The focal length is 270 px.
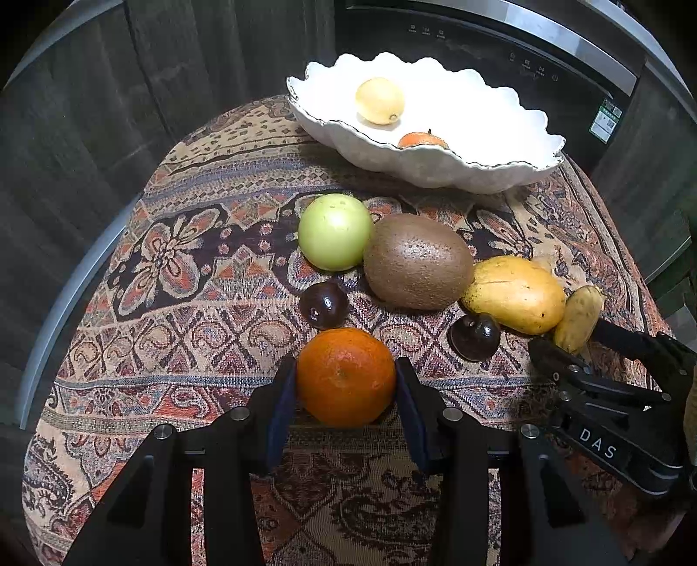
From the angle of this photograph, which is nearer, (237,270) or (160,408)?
(160,408)

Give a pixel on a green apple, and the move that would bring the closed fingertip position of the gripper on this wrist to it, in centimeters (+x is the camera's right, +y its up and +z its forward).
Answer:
(335, 230), offset (-0.5, 7.1, 1.6)

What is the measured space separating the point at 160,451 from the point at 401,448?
11.2 cm

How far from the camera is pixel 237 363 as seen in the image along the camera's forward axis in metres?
0.142

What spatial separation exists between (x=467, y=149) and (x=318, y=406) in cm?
28.1

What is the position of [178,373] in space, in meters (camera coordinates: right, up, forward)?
(-0.103, -0.048, 0.137)

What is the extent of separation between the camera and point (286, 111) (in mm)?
287

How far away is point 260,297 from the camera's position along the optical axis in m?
0.163

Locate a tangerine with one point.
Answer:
[423, 140]

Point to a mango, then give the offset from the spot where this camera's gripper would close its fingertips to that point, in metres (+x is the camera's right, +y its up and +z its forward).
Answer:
(513, 294), offset (0.098, 0.036, 0.003)

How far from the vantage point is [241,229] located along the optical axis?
0.188 metres

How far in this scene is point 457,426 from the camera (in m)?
0.068

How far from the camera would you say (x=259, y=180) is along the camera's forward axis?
217 mm

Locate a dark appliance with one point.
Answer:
(501,52)

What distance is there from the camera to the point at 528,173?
14.1cm

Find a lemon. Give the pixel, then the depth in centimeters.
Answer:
(379,100), 21.9 centimeters

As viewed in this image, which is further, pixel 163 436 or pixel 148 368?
pixel 148 368

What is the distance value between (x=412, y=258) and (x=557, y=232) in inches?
7.30

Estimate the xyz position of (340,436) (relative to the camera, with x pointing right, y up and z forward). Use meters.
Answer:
(-0.002, -0.073, 0.124)

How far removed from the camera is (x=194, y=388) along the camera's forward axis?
13.4cm

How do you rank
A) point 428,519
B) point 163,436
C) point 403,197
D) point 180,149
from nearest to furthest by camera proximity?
1. point 163,436
2. point 428,519
3. point 403,197
4. point 180,149

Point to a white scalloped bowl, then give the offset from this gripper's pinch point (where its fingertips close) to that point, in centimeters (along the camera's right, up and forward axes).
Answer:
(436, 168), offset (5.9, 11.7, 2.1)

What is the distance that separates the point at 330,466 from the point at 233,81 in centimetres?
53.3
